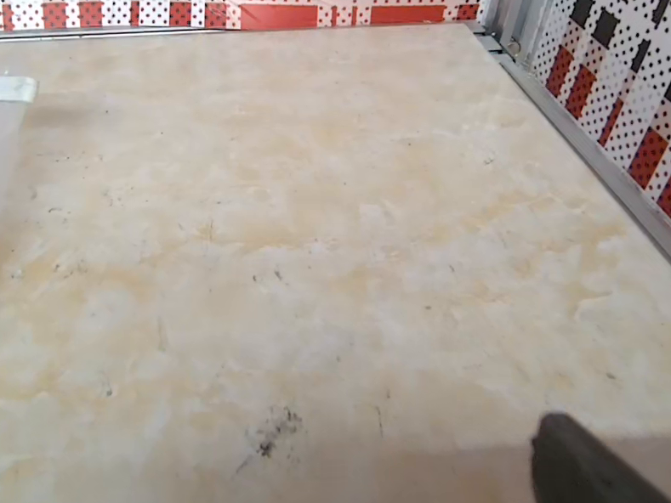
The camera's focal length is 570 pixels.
Need depth of the surface at x=70, y=389 from the camera.
A: 24cm B: 12cm C: 47cm

A

Between the surface at x=361, y=73 and the surface at x=495, y=421, what's the distance?
A: 27cm B: 40cm

A

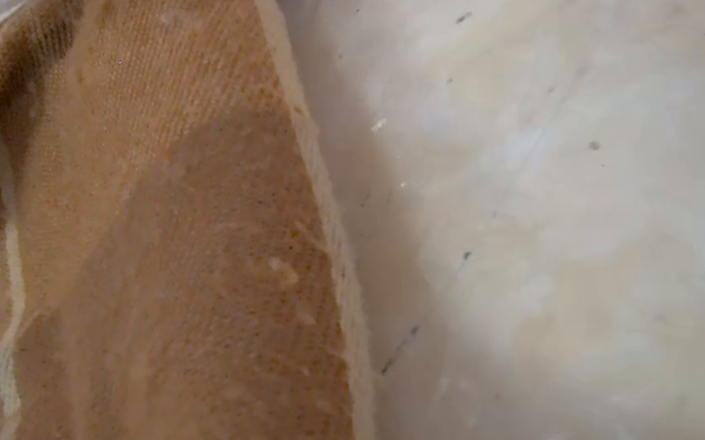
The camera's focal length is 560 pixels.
Need depth of the surface at x=492, y=284 from the camera.
A: 57cm B: 13cm C: 7cm D: 28cm

B

Between the surface at x=499, y=439 and the surface at x=134, y=198, what's the distance?
A: 5cm B: 7cm C: 10cm

C

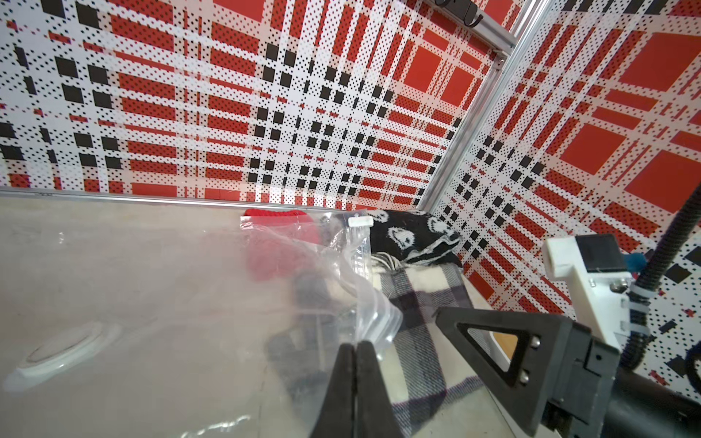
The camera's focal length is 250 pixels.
Need depth of the surface at x=193, y=33 from the camera.
A: 8cm B: 37cm C: 22cm D: 13cm

B

Between the surface at x=407, y=395 and the surface at x=541, y=380, what's the distance?
A: 17cm B: 12cm C: 6cm D: 8cm

A

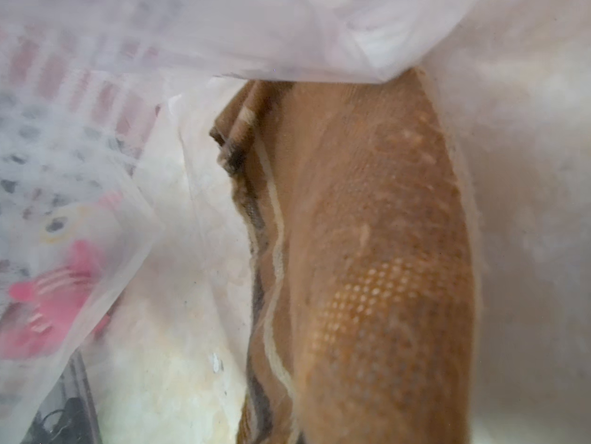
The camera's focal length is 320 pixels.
Need depth of the surface at x=571, y=181 from the camera.
A: 25cm B: 11cm

B

Between the surface at x=495, y=383 and the surface at x=490, y=436, what's the distance? A rough figure will do.

2cm

